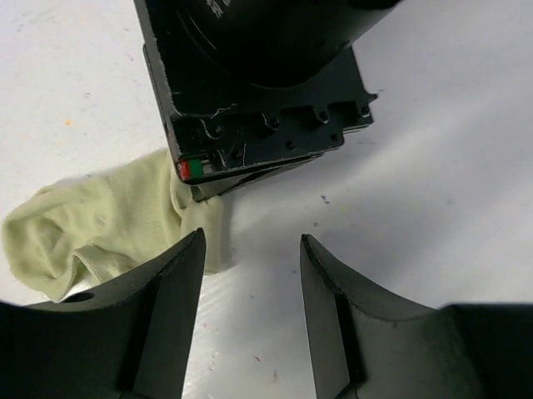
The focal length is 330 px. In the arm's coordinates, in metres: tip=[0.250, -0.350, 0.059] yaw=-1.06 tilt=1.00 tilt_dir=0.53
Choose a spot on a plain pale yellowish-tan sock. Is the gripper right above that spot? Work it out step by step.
Plain pale yellowish-tan sock: pixel (97, 228)
Spot straight below the gripper: (257, 240)
Error right in the image ≈ -0.093 m
Error up in the image ≈ 0.005 m
Image right, in the arm's axes = (cos(yaw), sin(yaw)) = (cos(-1.06), sin(-1.06)) = (0.489, -0.872)
Image up, in the arm's axes = (-sin(yaw), cos(yaw)) = (0.872, 0.489)
Move = error right × image right + error up × image up = -0.093 × (0.489, -0.872) + 0.005 × (0.872, 0.489) = (-0.041, 0.084) m
Target = tip + move = (0.250, -0.350) + (-0.041, 0.084) = (0.209, -0.266) m
Distance to move = √((-0.041)² + 0.084²) = 0.093 m
Lined up (within 0.02 m)? 0.093 ≥ 0.02, so no
